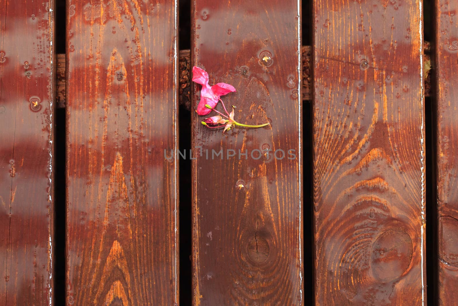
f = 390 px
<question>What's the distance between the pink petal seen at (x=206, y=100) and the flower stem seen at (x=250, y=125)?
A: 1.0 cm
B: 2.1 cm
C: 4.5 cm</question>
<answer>C</answer>
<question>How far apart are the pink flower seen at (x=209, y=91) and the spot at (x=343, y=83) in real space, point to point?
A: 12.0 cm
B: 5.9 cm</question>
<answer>A</answer>
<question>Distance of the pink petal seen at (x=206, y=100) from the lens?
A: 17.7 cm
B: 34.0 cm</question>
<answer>B</answer>
